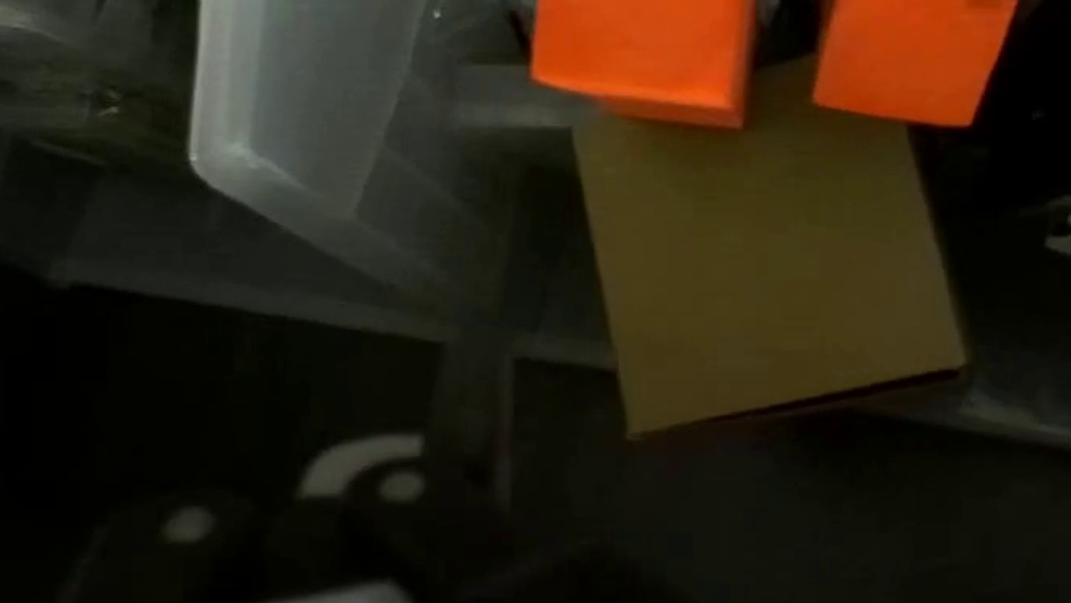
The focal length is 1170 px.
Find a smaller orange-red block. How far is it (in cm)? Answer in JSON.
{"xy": [919, 43], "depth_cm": 25.2}
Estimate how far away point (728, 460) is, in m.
0.549
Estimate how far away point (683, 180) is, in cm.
35.1
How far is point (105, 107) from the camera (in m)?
0.483
